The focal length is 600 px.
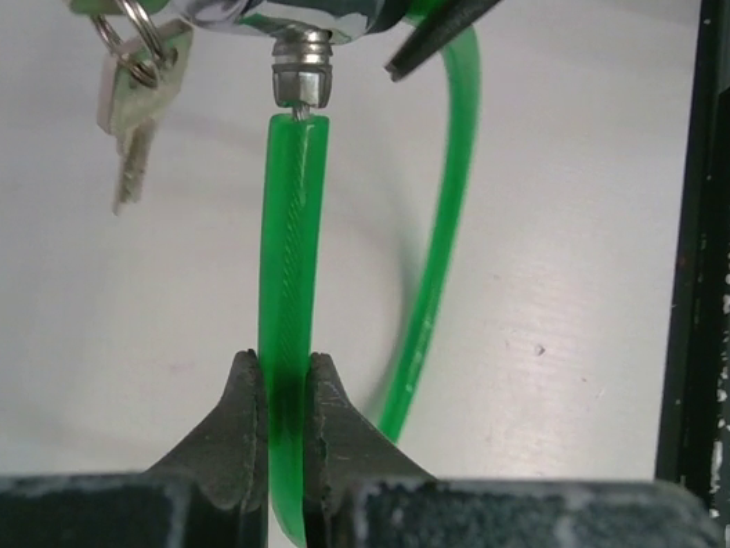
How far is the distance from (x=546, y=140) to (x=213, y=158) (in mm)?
195

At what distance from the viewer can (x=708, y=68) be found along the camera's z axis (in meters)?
0.404

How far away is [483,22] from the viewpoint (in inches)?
14.95

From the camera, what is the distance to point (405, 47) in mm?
140

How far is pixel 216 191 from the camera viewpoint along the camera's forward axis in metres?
0.324

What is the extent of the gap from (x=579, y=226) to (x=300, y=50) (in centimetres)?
28.3

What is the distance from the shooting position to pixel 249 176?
330mm

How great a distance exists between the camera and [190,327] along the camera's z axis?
0.995ft

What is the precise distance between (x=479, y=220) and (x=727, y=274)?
14.6 centimetres

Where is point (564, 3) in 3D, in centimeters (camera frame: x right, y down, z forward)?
(12.4, -16.9, 39.4)

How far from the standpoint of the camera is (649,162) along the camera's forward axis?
0.375 metres

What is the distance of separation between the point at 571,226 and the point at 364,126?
0.132m

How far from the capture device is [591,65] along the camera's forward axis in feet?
1.264

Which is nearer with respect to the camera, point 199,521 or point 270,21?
point 199,521

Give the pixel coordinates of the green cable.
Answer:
[295,238]

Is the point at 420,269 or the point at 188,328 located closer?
the point at 188,328

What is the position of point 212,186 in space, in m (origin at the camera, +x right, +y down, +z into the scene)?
(-0.085, -0.049, 0.325)

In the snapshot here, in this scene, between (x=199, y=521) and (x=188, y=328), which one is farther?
(x=188, y=328)
